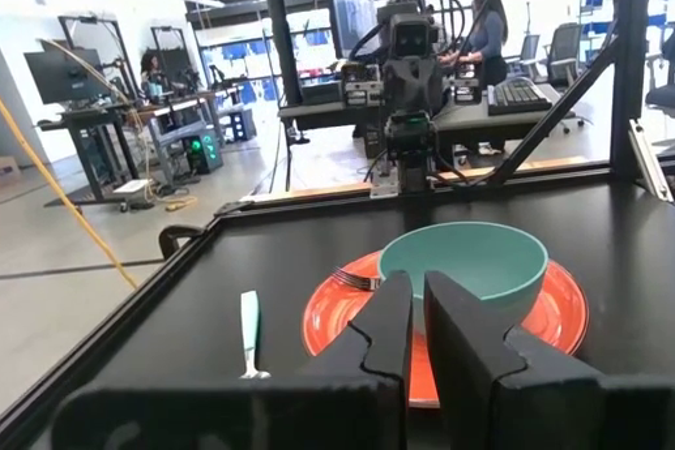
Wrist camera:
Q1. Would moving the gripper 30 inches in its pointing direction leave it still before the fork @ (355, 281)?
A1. Nope.

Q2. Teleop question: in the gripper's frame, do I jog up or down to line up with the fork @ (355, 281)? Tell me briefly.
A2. Go down.

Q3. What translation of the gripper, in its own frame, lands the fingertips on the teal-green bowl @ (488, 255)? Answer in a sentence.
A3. You'd move 3.8 inches to the right, 4.8 inches down and 11.2 inches forward.

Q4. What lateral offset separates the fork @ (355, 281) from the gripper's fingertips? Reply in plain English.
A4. 1.5 inches to the left to line up with the fork @ (355, 281).

